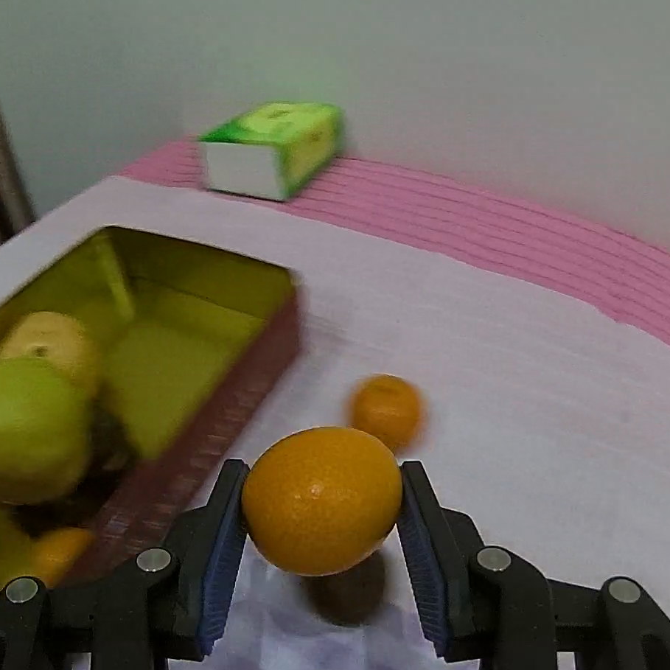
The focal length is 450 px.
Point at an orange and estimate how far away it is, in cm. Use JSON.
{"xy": [322, 497], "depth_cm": 9.4}
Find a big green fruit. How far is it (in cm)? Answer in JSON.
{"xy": [15, 417], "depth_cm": 14.9}
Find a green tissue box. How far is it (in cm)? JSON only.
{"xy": [269, 151], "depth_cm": 37.1}
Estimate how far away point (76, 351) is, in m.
0.23
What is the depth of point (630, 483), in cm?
19.6
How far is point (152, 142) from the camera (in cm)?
61.7
